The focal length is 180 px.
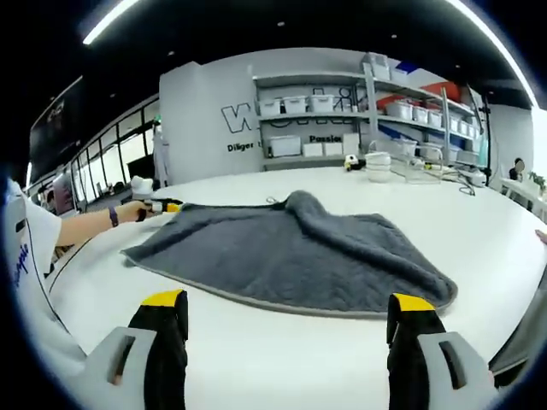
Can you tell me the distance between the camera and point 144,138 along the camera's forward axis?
9.247ft

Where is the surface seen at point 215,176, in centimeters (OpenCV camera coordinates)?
(-110.8, -60.3, 274.8)

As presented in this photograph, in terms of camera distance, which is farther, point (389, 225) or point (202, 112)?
point (202, 112)

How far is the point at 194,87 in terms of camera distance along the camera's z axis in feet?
6.903

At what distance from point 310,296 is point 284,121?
2.709m

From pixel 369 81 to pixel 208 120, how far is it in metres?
2.404

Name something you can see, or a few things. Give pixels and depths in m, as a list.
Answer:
- towel [290, 243]: 0.357 m

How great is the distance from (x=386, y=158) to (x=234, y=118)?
2475 mm

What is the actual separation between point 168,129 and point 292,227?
3.002m

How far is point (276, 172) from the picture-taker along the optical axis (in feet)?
3.580

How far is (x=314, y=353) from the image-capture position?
0.495 feet

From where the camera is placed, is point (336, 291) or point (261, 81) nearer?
point (336, 291)

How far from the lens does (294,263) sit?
0.985ft

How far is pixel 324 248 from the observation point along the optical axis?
328mm

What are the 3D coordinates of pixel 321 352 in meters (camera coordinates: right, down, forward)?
(0.041, 0.150, 0.151)

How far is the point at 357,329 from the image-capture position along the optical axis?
17.1cm

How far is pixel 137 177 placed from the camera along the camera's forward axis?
0.422 meters

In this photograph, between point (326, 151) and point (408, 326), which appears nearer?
point (408, 326)
